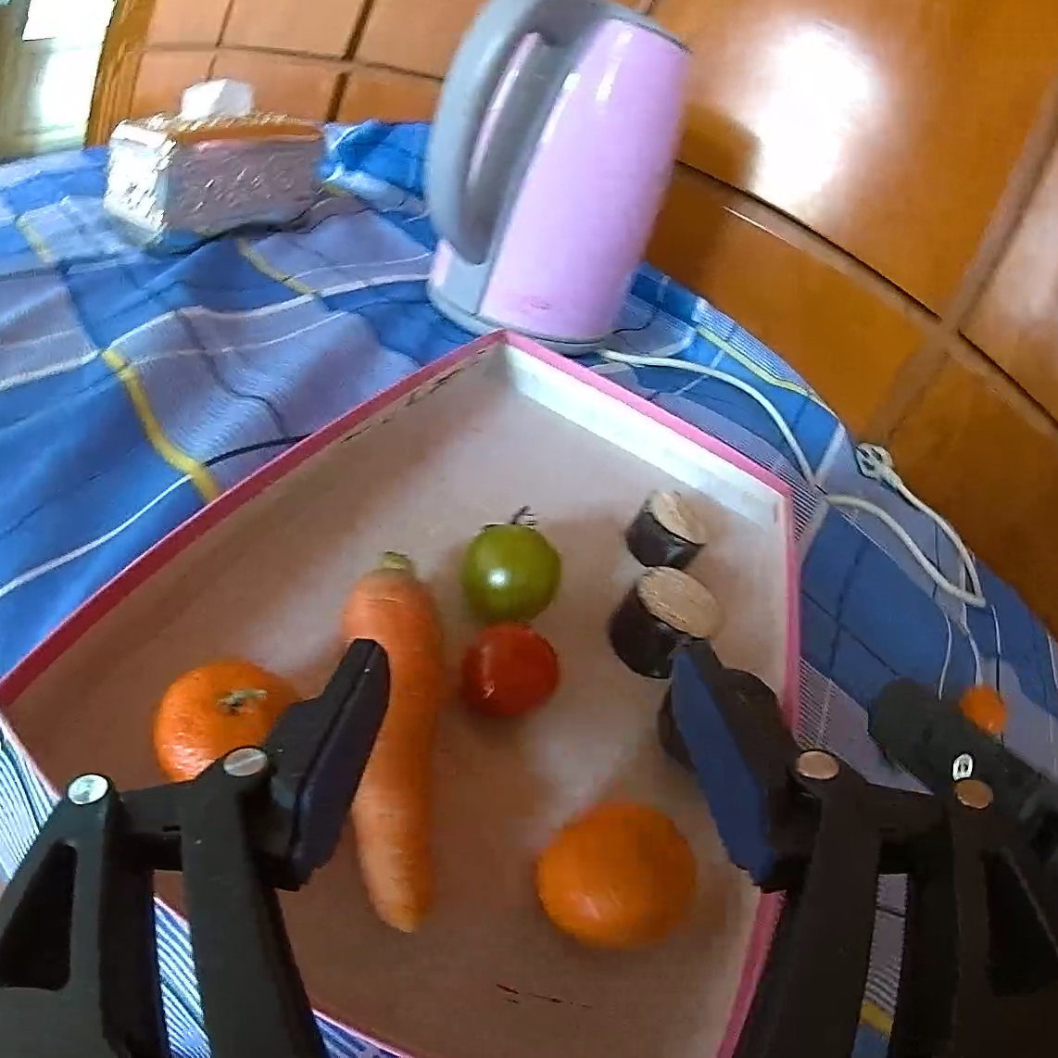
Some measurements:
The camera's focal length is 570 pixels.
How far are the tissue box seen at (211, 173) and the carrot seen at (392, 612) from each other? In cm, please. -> Taking depth into account, the tissue box seen at (211, 173) and the carrot seen at (392, 612) are 39.0cm apart.
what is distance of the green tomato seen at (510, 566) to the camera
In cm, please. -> In this image, the depth of the green tomato seen at (510, 566) is roughly 18.1cm.
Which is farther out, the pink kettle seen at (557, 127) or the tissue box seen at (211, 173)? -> Ranking the pink kettle seen at (557, 127) and the tissue box seen at (211, 173) by depth, the farther comes out as the tissue box.
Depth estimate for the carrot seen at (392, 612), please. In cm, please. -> The estimated depth of the carrot seen at (392, 612) from the camera is 14.9cm.
